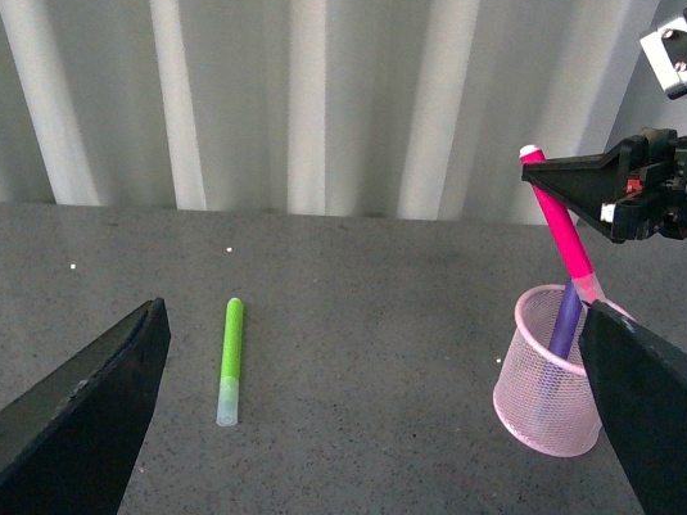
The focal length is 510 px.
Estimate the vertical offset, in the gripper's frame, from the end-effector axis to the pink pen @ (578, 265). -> Down by 123 mm.
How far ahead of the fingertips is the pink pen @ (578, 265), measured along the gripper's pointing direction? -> 190 mm.
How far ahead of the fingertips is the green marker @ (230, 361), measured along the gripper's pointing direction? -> 239 mm.
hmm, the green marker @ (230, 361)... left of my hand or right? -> Left.
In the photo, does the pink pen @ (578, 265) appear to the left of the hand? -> No.
